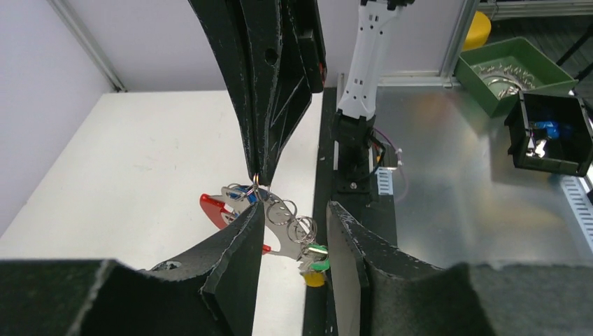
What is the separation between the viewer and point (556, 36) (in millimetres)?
2000

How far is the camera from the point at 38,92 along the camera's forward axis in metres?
0.743

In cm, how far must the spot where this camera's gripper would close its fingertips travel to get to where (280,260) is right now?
45.9

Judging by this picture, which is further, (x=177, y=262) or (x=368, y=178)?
(x=368, y=178)

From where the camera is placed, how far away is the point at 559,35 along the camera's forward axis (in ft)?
6.574

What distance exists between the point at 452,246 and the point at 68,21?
107.7cm

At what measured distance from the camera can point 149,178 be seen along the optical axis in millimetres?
729

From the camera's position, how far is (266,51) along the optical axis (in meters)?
0.174

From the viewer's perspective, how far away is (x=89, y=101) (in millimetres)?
896

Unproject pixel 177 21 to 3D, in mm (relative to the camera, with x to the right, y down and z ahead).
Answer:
(-320, -391, 786)

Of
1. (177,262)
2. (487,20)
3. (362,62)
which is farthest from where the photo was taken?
(487,20)

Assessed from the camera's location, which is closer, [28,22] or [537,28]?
[28,22]

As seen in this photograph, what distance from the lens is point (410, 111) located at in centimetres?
77.3

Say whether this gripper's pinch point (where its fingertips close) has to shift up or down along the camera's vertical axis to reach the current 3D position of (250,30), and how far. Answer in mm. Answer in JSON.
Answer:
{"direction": "up", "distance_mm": 97}

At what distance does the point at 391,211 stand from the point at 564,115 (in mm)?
455

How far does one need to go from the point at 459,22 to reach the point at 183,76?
0.768 meters

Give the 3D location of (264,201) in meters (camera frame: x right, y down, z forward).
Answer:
(-0.025, 0.021, 0.212)

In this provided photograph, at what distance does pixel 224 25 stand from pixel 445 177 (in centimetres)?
60.7

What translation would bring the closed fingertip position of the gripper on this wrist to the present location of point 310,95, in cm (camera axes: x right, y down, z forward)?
(0.9, -7.5, 8.0)

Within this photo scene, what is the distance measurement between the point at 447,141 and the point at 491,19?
1935 mm

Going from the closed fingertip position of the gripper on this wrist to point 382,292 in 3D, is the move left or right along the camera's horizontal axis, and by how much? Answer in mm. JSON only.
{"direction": "right", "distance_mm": 16}

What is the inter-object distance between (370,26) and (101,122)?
793mm

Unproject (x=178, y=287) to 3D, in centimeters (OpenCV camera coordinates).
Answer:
(-1.8, 1.8, 4.6)

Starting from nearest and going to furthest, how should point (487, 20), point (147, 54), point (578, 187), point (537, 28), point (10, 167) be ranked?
1. point (578, 187)
2. point (10, 167)
3. point (147, 54)
4. point (487, 20)
5. point (537, 28)

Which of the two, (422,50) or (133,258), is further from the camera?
(422,50)

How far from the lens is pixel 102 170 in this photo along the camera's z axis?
76.0cm

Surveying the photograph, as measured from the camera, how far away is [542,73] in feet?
2.464
